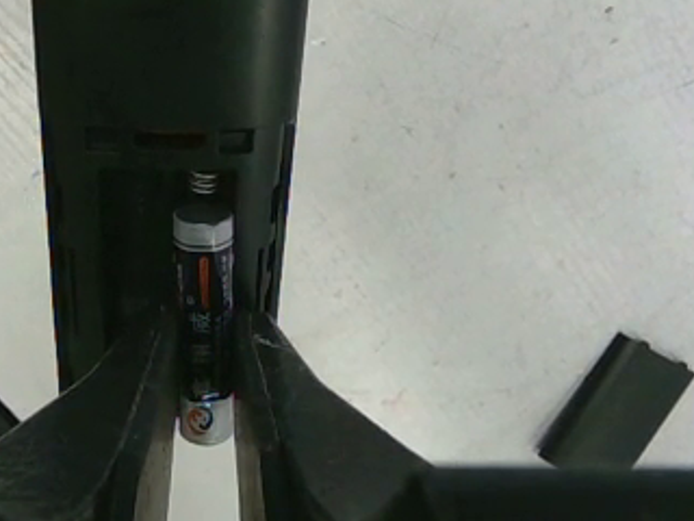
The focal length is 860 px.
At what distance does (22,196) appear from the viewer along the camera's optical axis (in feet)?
0.989

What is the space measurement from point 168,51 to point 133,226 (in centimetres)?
3.1

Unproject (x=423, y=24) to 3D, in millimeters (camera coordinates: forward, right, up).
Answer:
(306, 27, 84)

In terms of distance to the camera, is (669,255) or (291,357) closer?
(291,357)

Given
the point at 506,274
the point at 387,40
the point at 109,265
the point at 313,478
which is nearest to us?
the point at 313,478

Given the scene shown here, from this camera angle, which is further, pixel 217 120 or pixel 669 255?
pixel 669 255

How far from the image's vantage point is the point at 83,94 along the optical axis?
0.120 metres

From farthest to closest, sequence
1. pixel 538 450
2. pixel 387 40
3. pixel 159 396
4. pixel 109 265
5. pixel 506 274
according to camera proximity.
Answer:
pixel 538 450 > pixel 506 274 > pixel 387 40 > pixel 109 265 > pixel 159 396

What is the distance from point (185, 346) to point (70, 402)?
0.158 ft

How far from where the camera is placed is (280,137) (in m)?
0.132

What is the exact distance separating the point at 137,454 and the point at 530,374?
30.1 cm

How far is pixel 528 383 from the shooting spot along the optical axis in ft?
1.206

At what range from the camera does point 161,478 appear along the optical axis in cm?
11.2

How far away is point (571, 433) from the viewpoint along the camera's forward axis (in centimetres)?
37.0

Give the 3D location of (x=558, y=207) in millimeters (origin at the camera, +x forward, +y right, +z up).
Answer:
(341, 80, 21)

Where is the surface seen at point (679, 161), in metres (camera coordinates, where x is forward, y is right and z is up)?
(0.343, 0.125, 0.038)

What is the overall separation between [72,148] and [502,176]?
23.1cm

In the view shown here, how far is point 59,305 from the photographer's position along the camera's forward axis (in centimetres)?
14.3

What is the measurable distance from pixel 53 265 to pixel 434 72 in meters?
0.203

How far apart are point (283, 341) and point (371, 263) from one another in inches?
8.44

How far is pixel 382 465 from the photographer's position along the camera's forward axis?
81 millimetres

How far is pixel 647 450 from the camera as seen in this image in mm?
390

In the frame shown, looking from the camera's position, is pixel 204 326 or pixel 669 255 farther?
pixel 669 255
